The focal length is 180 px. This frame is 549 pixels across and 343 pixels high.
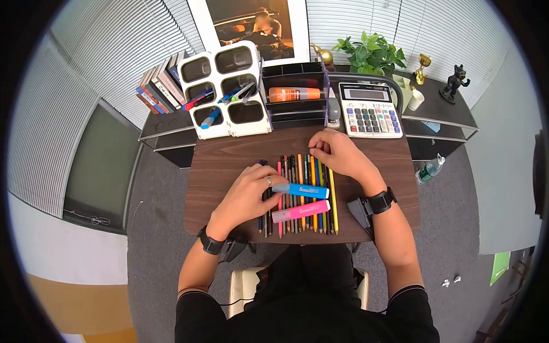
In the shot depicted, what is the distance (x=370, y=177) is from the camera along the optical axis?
0.927 ft

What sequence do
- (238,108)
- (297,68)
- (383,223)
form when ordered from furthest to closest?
(238,108) > (297,68) > (383,223)

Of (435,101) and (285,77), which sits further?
(435,101)

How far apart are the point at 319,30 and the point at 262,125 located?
0.627 meters

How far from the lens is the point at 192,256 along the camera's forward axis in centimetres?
29.9

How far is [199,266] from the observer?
0.293m

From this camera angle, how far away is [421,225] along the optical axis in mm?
880

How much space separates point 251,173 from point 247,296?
56.3cm

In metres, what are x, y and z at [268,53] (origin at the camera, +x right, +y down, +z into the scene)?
(-0.031, -0.584, 0.732)

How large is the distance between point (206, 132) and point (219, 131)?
45 mm

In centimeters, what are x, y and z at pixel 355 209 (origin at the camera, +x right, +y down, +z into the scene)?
(15.2, 7.1, 30.3)

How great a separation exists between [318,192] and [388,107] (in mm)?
308

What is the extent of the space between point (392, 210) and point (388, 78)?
0.366 metres

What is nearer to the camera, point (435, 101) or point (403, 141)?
point (403, 141)

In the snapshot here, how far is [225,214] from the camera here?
297mm

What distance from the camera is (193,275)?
11.22 inches

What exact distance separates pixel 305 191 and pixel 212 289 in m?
1.060

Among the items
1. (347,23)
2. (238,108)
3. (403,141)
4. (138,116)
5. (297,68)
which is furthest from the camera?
(138,116)

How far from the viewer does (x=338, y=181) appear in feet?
1.202

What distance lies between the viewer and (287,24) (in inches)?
22.98

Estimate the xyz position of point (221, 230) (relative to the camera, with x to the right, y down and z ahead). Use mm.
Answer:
(-96, 106, 297)

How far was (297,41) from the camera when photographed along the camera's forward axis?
656 millimetres

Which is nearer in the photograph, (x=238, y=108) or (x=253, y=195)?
(x=253, y=195)
